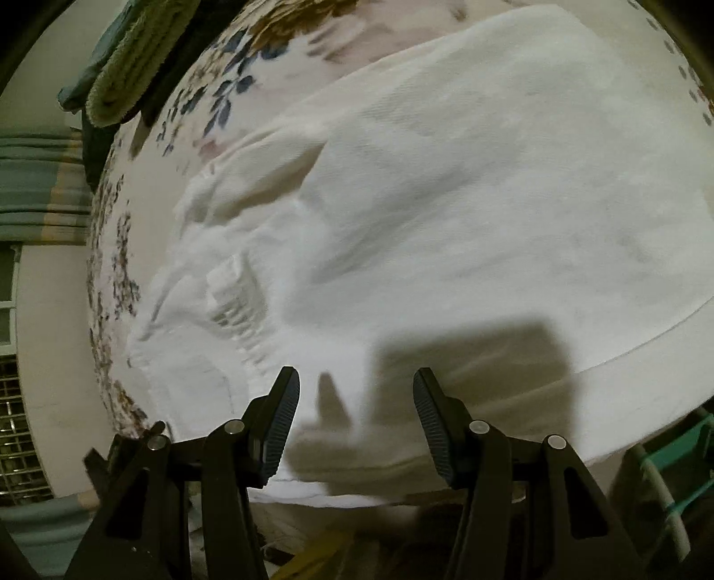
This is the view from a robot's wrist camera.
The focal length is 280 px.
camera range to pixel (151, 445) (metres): 0.06
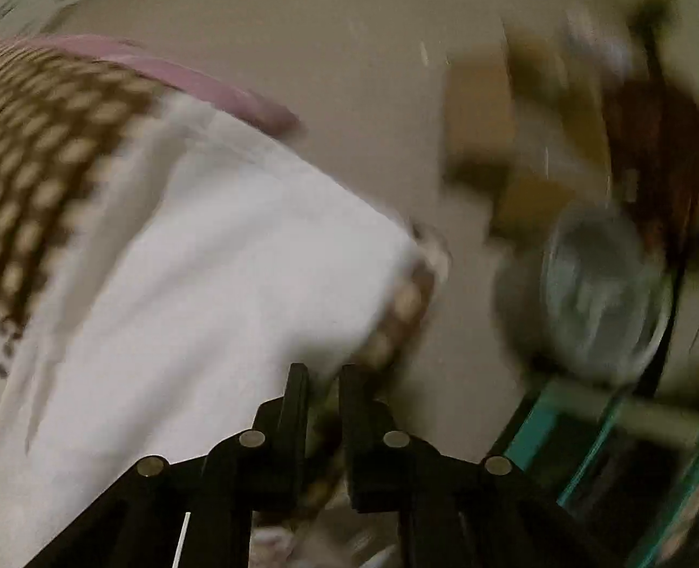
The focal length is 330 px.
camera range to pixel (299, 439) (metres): 0.08
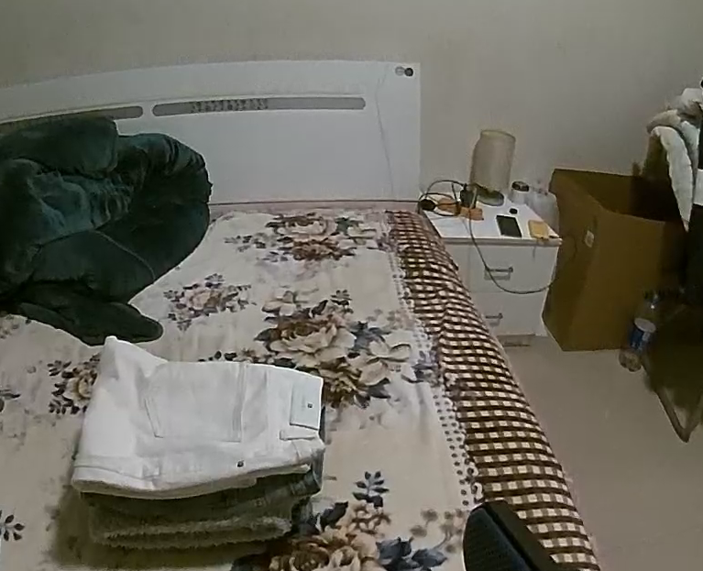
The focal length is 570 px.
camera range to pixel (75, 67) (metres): 1.66
